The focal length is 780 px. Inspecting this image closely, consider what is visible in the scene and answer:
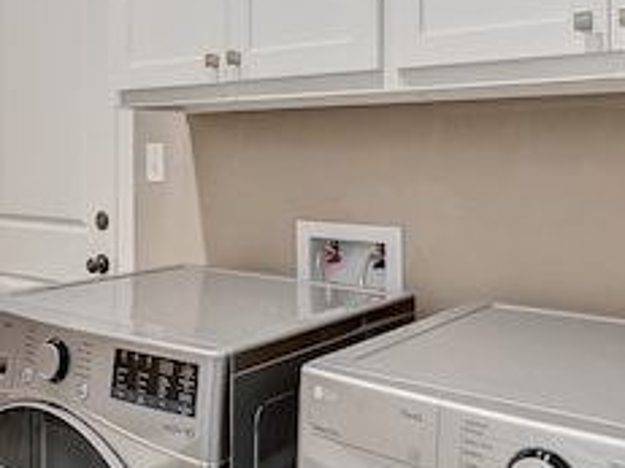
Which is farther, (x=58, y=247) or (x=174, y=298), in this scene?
(x=58, y=247)

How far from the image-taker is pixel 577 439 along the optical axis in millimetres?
856

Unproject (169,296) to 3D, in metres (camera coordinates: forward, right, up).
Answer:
(1.63, -0.31, -0.13)

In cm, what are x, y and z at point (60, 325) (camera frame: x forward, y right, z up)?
(130, -43, -15)

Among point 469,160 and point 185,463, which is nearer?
point 185,463

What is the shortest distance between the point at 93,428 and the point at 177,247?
0.97 metres

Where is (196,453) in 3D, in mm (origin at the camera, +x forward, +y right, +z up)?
(1132, -172, -310)

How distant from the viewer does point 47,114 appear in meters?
2.46

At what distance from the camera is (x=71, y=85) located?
238cm

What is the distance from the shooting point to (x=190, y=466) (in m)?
1.13

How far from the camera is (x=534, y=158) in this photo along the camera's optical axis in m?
1.58

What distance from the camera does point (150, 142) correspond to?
2.20 metres

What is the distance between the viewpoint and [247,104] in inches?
67.9

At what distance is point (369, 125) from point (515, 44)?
0.57 meters

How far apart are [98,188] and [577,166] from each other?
141 cm

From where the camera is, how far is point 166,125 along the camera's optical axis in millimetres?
2160

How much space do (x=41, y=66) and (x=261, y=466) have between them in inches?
68.2

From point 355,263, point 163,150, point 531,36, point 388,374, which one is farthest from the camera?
point 163,150

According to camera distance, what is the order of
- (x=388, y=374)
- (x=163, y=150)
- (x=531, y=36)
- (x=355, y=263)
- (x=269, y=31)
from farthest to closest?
(x=163, y=150), (x=355, y=263), (x=269, y=31), (x=531, y=36), (x=388, y=374)

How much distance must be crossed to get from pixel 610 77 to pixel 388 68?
370 millimetres

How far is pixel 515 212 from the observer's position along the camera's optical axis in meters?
1.61

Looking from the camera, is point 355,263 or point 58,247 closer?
point 355,263

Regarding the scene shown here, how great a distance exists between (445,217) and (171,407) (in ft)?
2.56
